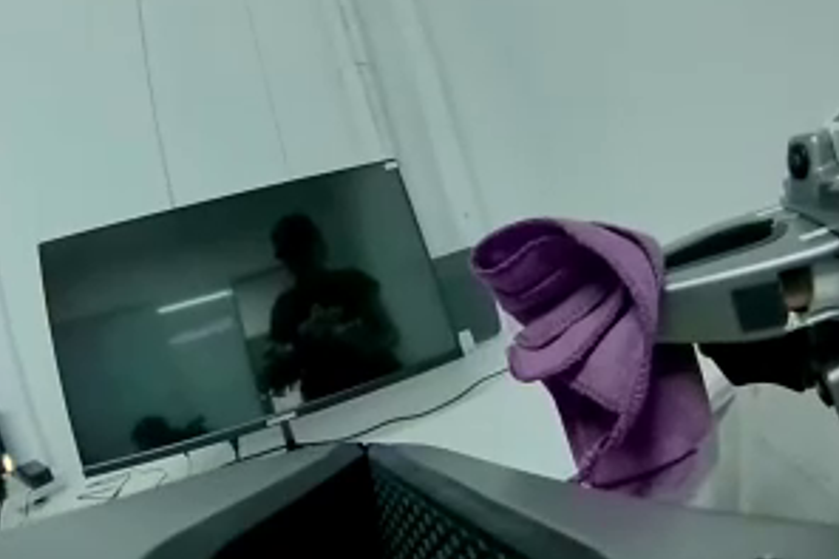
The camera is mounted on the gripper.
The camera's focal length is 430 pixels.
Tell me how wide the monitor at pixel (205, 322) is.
About 14.0 inches
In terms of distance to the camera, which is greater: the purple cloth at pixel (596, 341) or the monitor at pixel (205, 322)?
The monitor
